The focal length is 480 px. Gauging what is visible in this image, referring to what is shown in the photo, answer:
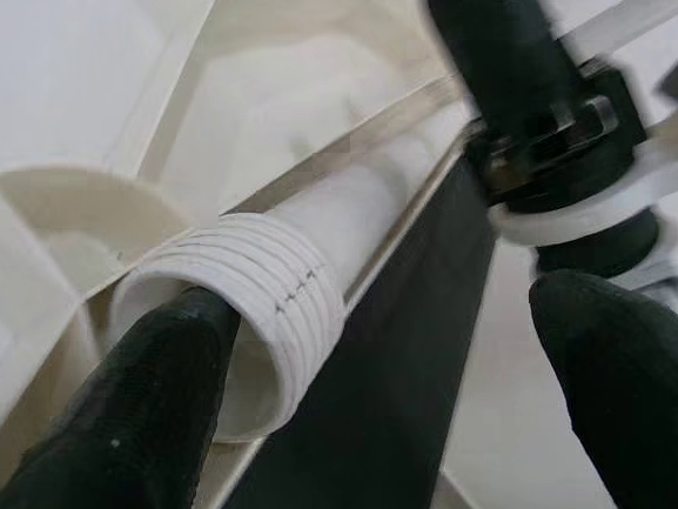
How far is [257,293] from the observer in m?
0.10

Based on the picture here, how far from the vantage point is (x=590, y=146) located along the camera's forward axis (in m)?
0.15

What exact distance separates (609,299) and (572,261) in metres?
0.12

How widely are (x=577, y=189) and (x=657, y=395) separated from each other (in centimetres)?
11.3

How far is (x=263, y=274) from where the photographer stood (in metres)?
0.10

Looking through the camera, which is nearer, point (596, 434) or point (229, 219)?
point (596, 434)

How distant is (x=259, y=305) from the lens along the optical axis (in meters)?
0.09

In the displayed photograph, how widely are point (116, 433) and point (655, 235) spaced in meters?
0.19

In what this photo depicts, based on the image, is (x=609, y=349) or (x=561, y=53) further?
(x=561, y=53)

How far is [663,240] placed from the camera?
176mm

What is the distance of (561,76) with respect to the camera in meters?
0.14

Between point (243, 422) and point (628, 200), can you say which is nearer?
point (243, 422)

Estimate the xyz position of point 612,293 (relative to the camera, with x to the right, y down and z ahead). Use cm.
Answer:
(4.7, 0.7, 8.0)

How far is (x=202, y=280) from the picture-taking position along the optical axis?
91 millimetres

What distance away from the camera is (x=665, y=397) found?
0.209ft

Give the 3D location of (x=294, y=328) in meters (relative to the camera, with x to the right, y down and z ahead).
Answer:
(-0.009, 0.015, 0.099)

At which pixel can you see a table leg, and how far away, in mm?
[282,305], 97 mm
